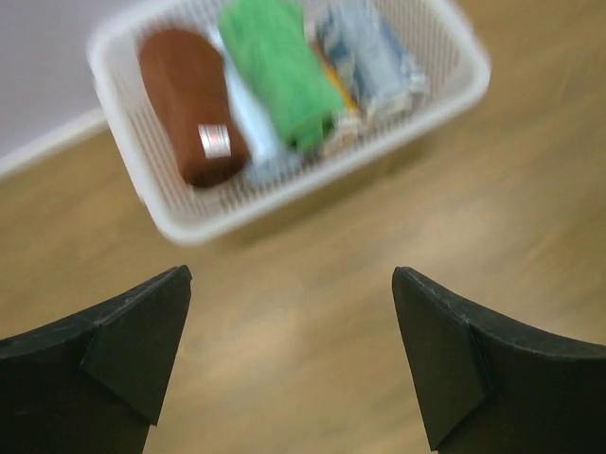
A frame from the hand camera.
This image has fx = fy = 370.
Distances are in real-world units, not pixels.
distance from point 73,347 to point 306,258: 0.355 m.
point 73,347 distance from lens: 0.076 m.
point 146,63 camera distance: 0.368 m.
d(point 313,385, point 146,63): 0.375 m.
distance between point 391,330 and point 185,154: 0.279 m.
